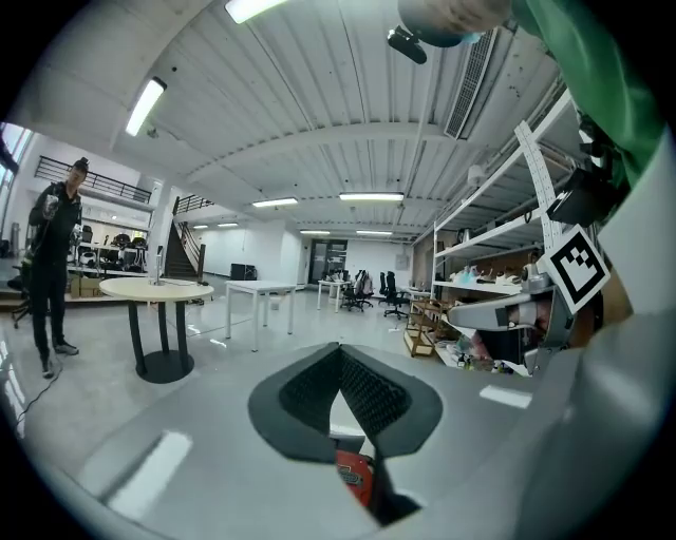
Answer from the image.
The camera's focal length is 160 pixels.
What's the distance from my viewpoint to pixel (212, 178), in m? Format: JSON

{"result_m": 2.87}

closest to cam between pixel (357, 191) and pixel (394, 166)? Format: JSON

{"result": "pixel (394, 166)"}

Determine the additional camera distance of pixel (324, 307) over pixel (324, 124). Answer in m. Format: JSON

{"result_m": 2.69}

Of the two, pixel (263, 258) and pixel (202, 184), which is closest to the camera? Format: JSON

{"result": "pixel (202, 184)"}

